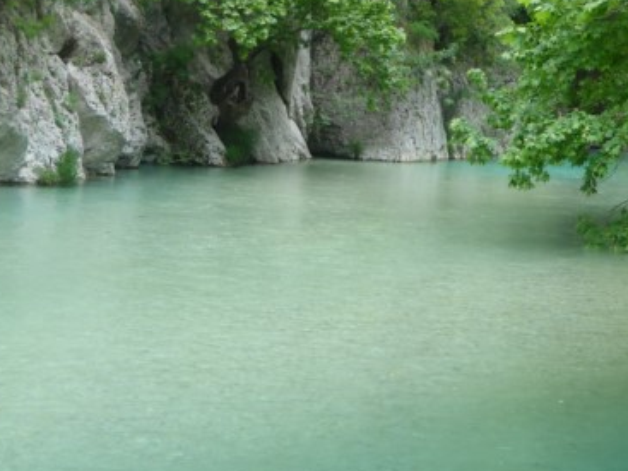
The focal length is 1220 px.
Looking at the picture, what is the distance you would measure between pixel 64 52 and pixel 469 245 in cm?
1237

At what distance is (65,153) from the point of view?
78.6 ft

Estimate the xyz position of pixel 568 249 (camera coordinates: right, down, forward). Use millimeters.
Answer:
(3414, 183, 16187)

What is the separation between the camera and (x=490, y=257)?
15.3 metres

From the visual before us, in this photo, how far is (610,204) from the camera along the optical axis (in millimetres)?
22944

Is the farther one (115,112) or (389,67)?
(389,67)

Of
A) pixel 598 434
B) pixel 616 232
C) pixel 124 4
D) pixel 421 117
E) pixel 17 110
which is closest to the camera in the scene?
pixel 598 434

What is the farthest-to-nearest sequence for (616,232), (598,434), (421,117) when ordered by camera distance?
(421,117), (616,232), (598,434)

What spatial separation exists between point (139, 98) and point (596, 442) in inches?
934

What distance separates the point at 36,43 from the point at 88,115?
76.8 inches

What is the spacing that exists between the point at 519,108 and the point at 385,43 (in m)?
15.3

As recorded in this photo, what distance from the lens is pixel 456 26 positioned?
131 feet

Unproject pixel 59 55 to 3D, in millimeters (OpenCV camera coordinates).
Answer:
(-5264, -3716, 25227)

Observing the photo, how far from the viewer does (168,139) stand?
30884mm

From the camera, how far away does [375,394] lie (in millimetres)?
8404

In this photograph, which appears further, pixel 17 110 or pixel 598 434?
pixel 17 110

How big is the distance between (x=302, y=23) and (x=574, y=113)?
1622 cm

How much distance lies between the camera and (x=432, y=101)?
128ft

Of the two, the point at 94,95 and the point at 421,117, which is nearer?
the point at 94,95

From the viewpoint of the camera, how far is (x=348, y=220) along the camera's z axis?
18993 mm

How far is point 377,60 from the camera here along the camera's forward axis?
30.7 m

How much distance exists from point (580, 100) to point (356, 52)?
19.1 m

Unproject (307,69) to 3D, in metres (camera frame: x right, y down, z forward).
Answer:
(-0.20, -4.85, 35.45)
